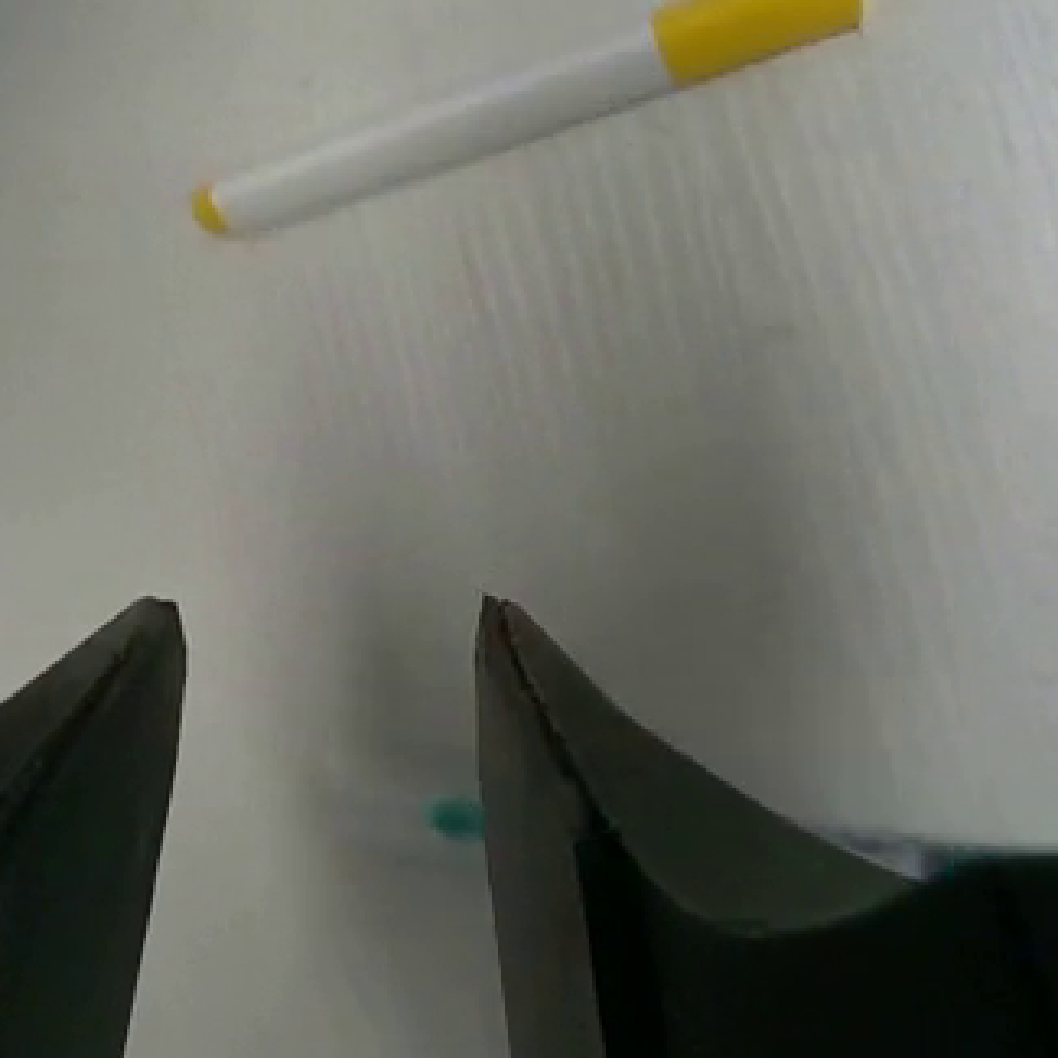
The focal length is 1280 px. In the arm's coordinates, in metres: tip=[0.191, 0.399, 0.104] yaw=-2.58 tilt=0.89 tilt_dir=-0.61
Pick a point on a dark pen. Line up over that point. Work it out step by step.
Dark pen: pixel (454, 821)
Going straight down, the gripper lands at: (559, 543)
Gap right in the picture ≈ -0.020 m
Gap up in the picture ≈ -0.054 m
Picture right, in the arm's axes = (cos(yaw), sin(yaw)) = (cos(-2.58), sin(-2.58)) = (-0.846, -0.533)
Picture up, in the arm's axes = (-sin(yaw), cos(yaw)) = (0.533, -0.846)
Move = gap right * picture right + gap up * picture up = -0.020 * (-0.846, -0.533) + (-0.054) * (0.533, -0.846) = (-0.012, 0.056) m
Goal = tip + move = (0.191, 0.399) + (-0.012, 0.056) = (0.179, 0.455) m
Length of the move = sqrt((-0.012)^2 + 0.056^2) = 0.057 m
Already lined up (within 0.02 m)? 0.057 >= 0.02, so no
